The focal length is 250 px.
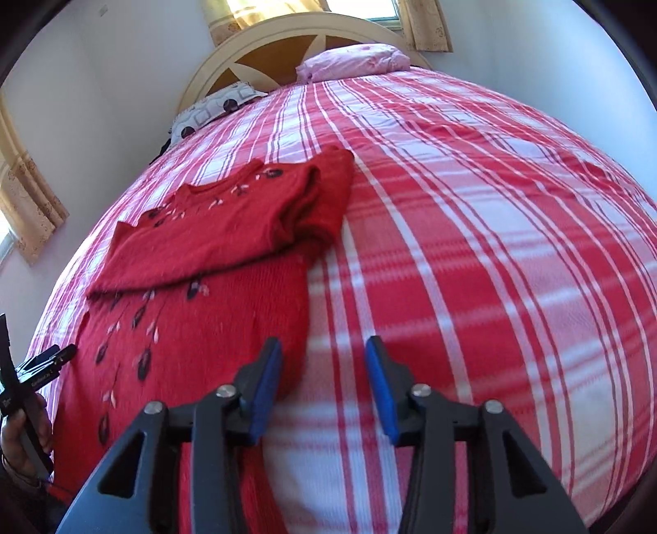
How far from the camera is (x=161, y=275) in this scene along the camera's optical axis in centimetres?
21.8

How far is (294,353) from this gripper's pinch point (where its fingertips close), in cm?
1.6

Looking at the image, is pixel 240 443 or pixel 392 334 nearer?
pixel 240 443

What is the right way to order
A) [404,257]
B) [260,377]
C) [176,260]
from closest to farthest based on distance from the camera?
[260,377] < [404,257] < [176,260]

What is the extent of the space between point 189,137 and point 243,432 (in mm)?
1382

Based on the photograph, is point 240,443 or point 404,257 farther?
point 404,257

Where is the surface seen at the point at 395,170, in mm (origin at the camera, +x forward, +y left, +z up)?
(239, -78, 116)

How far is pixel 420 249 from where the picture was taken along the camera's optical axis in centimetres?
15.6

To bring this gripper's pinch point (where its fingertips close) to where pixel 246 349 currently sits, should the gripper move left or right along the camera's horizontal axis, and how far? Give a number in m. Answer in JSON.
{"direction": "left", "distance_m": 0.044}

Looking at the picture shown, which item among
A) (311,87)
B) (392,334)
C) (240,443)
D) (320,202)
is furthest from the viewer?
(311,87)

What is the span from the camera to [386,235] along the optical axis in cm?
17.3

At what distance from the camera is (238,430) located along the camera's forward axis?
0.199 feet

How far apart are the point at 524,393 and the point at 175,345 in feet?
0.742

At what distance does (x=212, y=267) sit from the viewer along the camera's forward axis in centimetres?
19.4

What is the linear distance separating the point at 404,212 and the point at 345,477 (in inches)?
7.21

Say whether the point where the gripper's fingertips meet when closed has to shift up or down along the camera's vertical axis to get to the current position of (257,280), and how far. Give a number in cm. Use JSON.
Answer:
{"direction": "up", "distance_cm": 3.7}

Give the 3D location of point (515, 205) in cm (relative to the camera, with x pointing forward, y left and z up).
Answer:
(15.9, -16.4, 6.4)

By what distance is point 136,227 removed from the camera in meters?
0.364

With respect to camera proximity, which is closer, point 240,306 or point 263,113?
point 240,306

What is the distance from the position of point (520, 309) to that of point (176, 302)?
25.6 cm

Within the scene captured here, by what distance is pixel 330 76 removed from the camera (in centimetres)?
91.3

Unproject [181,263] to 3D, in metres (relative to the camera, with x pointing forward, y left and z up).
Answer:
(0.212, 0.132, 0.016)

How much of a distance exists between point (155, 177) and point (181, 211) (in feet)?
1.842

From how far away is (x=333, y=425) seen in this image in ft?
0.357

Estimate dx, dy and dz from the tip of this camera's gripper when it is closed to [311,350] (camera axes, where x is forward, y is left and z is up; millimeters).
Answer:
(6, 6, -2)

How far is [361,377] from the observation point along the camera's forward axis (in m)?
0.119
